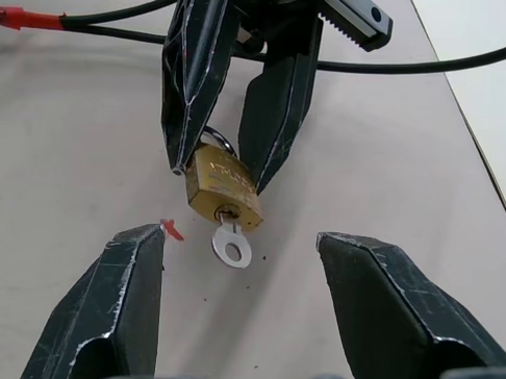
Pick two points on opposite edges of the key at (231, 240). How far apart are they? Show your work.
Physical size ≈ 1.1 cm
Edge pixels: (214, 249), (243, 235)
Apparent size = √((243 - 214)² + (249 - 235)²) = 32 px
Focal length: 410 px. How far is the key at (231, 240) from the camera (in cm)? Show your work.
Distance = focal length × physical size / apparent size = 410 × 1.1 / 32 = 14.1 cm
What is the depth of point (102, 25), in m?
0.257
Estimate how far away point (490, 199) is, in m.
0.273
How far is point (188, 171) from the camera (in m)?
0.137
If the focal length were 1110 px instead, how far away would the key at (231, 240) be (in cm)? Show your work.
Distance = focal length × physical size / apparent size = 1110 × 1.1 / 32 = 38.2 cm
